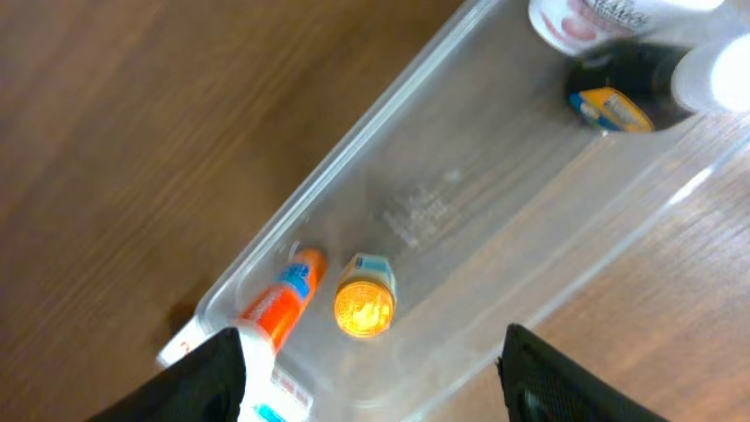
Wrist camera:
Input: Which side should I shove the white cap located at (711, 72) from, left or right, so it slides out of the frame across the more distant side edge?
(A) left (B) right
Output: B
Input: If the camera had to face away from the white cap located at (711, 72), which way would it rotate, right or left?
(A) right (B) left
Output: B
